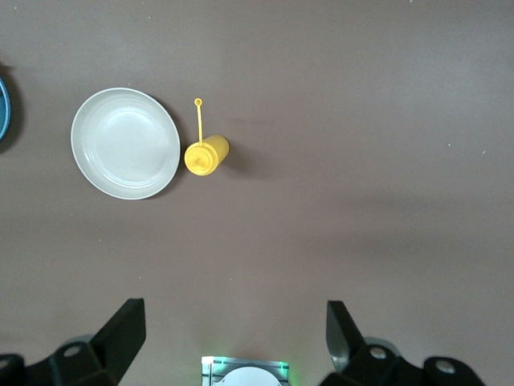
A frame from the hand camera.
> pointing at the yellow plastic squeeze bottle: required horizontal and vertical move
The in-plane displacement between the gripper axis and the yellow plastic squeeze bottle amounts to 0.059 metres left and 0.085 metres up.
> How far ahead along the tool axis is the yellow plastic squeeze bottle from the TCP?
The axial distance from the jaws to the yellow plastic squeeze bottle is 0.271 metres.
